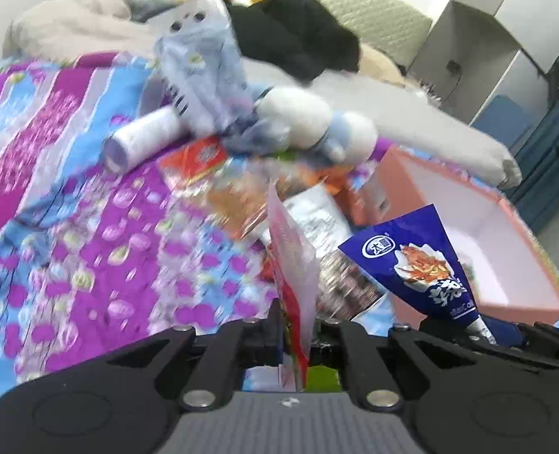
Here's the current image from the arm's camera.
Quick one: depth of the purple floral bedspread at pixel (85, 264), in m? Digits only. 0.265
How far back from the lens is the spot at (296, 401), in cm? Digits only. 5.9
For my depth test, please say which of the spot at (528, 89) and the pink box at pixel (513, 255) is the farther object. spot at (528, 89)
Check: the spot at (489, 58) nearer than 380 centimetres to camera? yes
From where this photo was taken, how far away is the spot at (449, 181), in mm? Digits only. 536
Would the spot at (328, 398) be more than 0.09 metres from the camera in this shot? no
